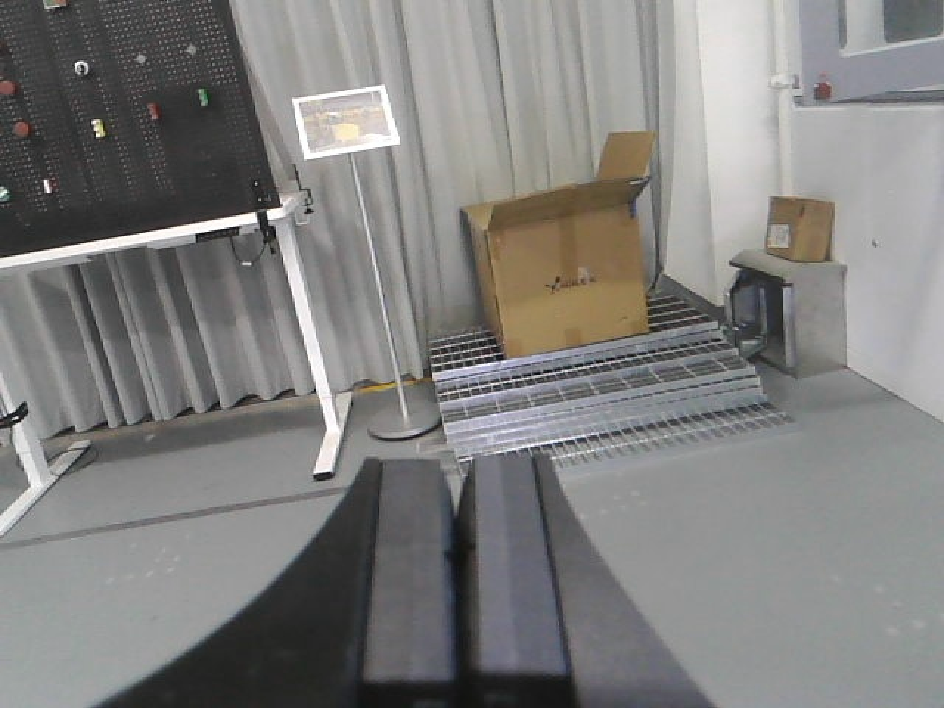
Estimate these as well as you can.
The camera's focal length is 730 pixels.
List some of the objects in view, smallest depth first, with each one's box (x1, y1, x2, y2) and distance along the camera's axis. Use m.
1. black pegboard: [0, 0, 279, 255]; 2.026 m
2. metal wire rack: [431, 295, 791, 469]; 2.242 m
3. white sign stand: [294, 86, 441, 440]; 2.263 m
4. large cardboard box: [463, 133, 655, 357]; 2.343 m
5. small cardboard box: [766, 196, 835, 263]; 2.370 m
6. white standing desk: [0, 195, 351, 537]; 2.574 m
7. gray curtain: [0, 0, 658, 435]; 2.812 m

